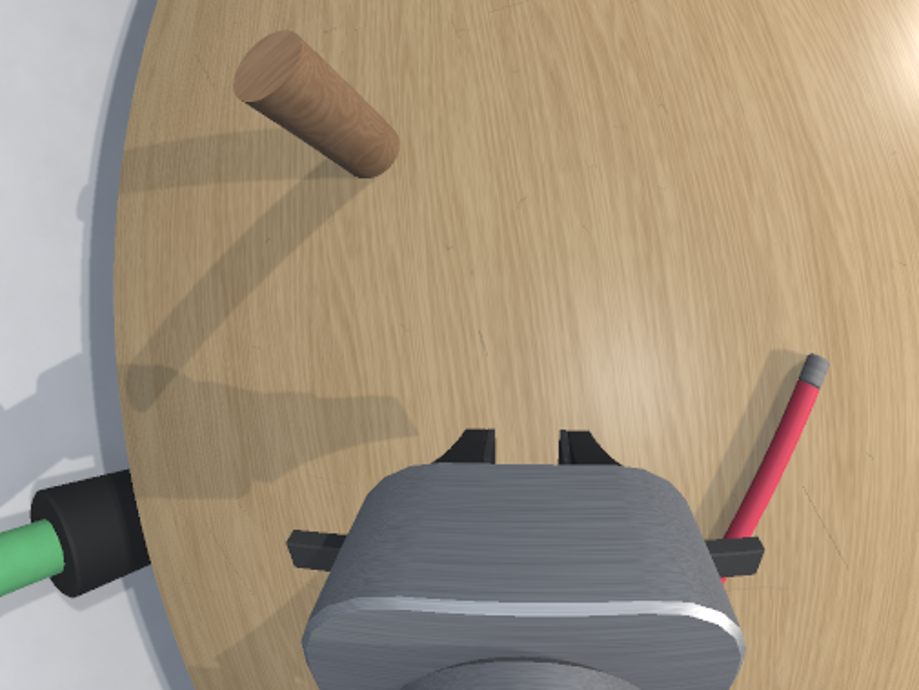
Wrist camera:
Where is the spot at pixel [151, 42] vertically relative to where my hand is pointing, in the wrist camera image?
9.1 in up.
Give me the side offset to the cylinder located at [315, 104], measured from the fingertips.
2.8 in to the left.
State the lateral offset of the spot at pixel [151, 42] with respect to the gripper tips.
11.0 in to the left.
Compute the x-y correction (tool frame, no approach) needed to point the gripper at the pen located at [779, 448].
3.7 in to the right, 0.3 in down.
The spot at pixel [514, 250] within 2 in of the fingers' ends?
No.
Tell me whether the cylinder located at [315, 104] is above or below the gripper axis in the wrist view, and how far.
4.4 in up.
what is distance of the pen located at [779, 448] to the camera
6.4 in.
